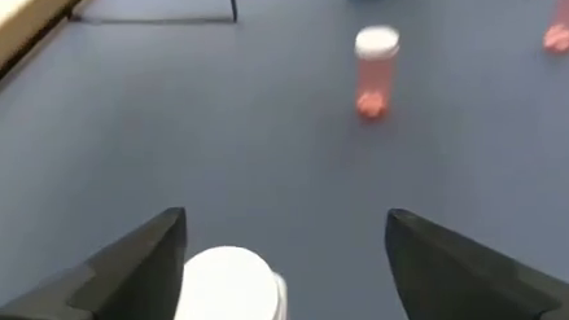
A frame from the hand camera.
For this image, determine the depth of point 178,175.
Point 178,175 sits about 28.9 centimeters away.
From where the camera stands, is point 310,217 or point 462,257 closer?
Point 462,257 is nearer the lens.
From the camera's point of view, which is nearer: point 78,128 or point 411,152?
Point 411,152 is closer.
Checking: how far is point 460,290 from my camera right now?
The depth is 7.8 centimeters.
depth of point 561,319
Its depth is about 5.9 centimeters.
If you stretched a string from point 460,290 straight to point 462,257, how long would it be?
Best guess: 0.6 centimeters.
